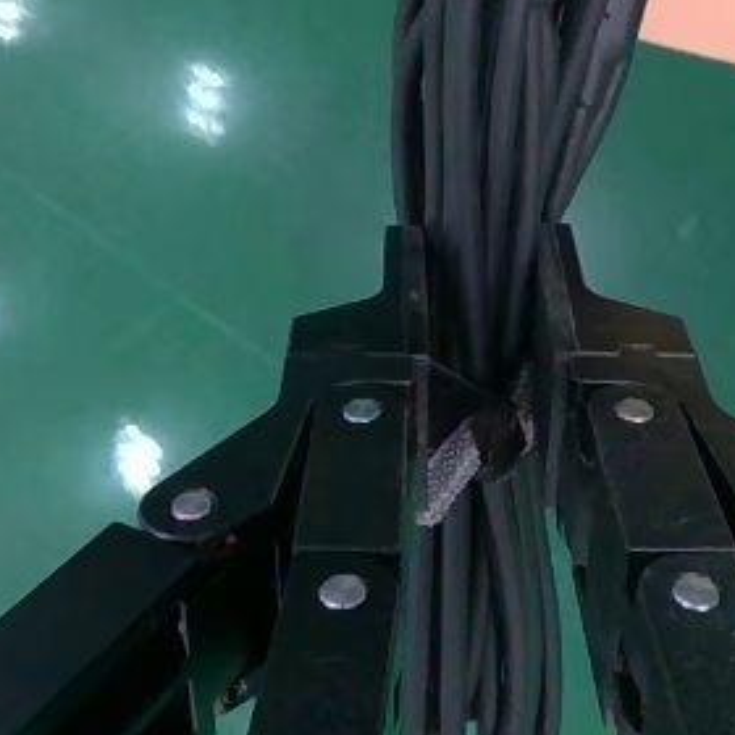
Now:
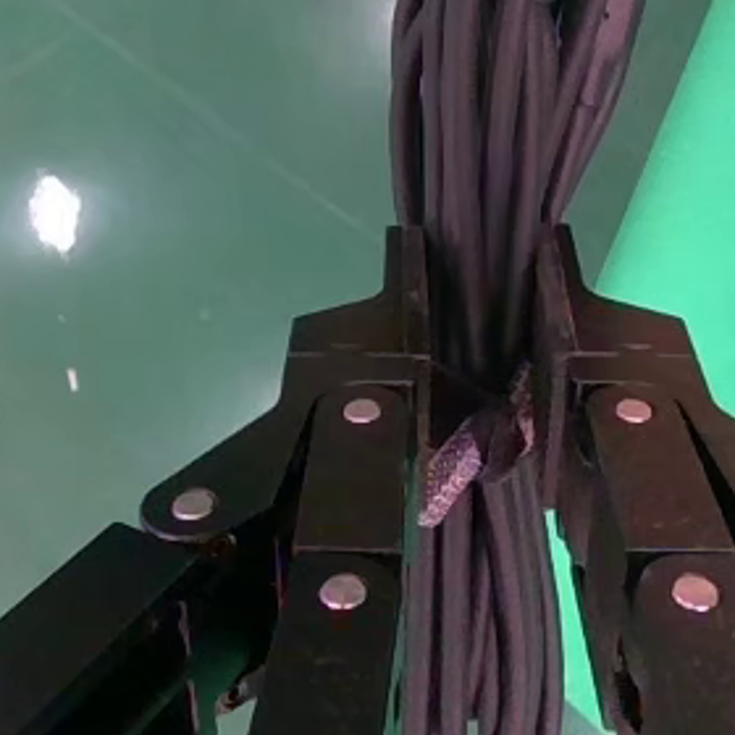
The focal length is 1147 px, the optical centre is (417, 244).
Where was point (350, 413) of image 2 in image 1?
on the gripper
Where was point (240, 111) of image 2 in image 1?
hidden
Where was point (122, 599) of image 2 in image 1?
on the gripper
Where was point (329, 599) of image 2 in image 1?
on the gripper
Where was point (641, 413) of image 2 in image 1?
on the gripper
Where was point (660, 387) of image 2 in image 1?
on the gripper
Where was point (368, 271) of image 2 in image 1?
hidden
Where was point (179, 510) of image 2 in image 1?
on the gripper
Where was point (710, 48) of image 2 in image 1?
out of view
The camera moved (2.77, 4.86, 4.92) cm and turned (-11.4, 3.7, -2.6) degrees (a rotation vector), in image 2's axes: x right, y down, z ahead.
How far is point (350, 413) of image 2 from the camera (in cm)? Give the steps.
Same point in image 1: it moves with the camera, so can't triangulate
Depth ≈ 12.0 cm
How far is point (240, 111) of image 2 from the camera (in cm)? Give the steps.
Same point in image 1: hidden, so can't triangulate
Depth ≈ 58.2 cm
